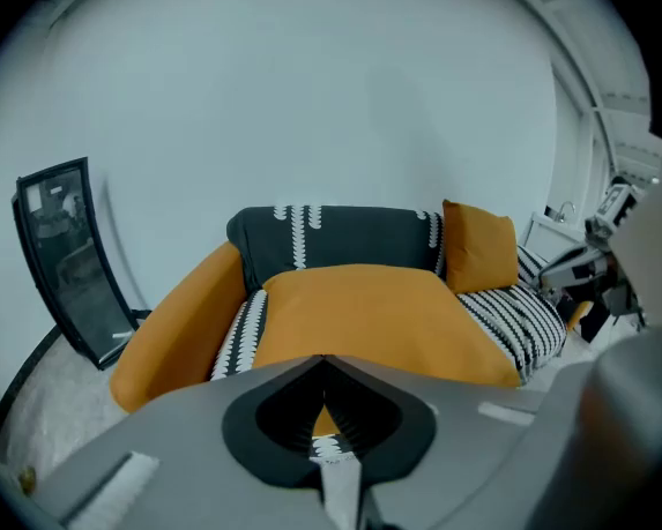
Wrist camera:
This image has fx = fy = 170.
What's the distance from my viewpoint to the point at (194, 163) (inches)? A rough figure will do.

Its depth is about 21 in.

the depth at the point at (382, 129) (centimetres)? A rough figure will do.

About 61 cm from the camera.

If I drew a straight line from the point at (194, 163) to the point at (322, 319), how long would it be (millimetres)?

Roughly 785 mm.

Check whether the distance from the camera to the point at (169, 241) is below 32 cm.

no

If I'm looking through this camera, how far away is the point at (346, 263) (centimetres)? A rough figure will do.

Its depth is about 71 cm.

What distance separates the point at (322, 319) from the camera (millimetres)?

Roughly 275 mm from the viewpoint.

